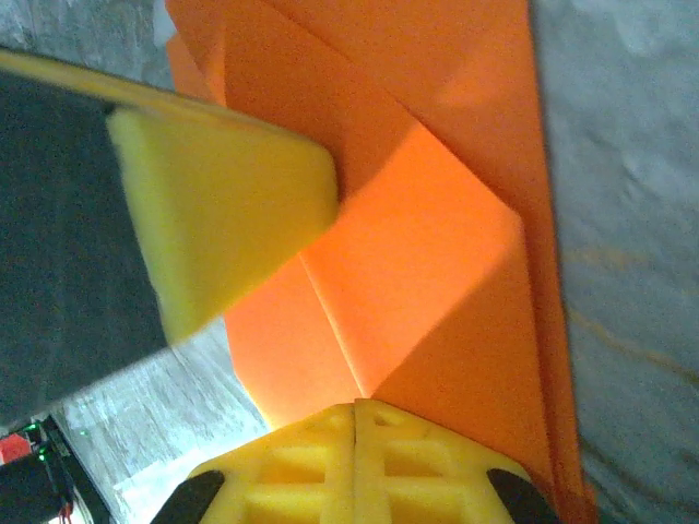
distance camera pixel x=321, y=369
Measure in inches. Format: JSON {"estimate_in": 3.9}
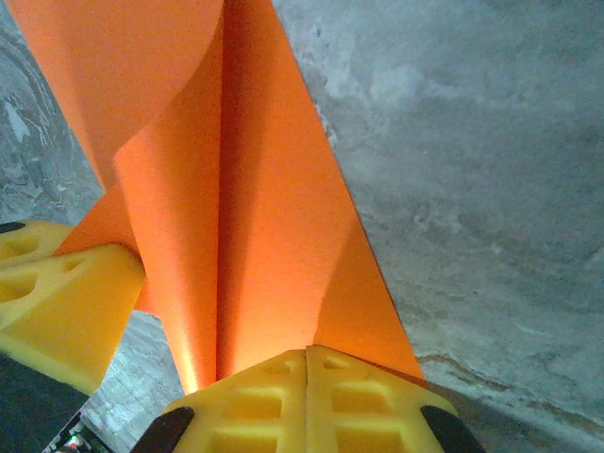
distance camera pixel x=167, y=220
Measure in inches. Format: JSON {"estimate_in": 3.4}
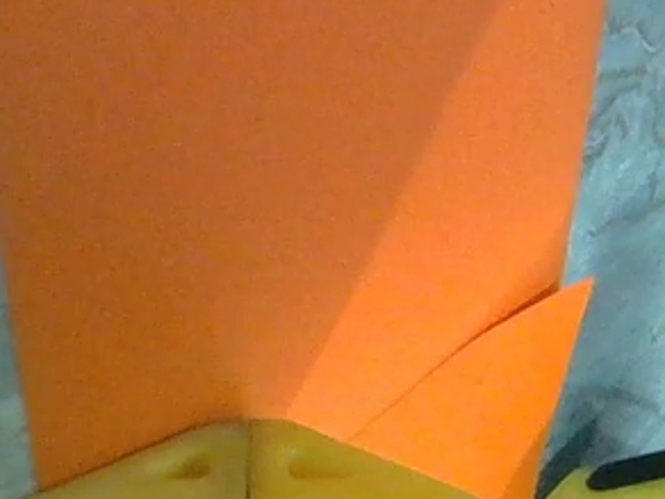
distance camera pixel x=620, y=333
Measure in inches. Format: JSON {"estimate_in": 8.0}
